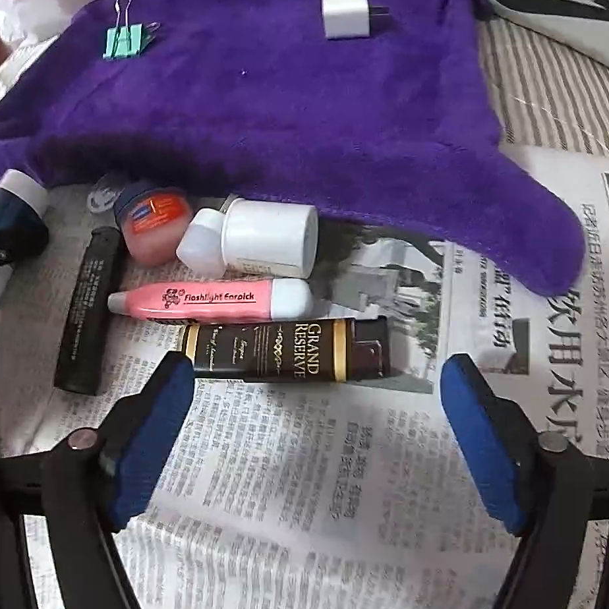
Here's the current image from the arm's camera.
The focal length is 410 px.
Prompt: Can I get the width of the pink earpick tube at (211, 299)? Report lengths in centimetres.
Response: 1.6 centimetres

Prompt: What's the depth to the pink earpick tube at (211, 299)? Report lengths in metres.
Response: 0.150 metres

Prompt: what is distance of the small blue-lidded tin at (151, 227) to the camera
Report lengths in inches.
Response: 6.5 inches

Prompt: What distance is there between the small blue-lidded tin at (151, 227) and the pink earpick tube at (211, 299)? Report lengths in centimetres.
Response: 4.5 centimetres

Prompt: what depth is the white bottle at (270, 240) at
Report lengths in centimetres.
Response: 14.5 centimetres

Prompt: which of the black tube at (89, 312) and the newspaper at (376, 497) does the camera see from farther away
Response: the black tube

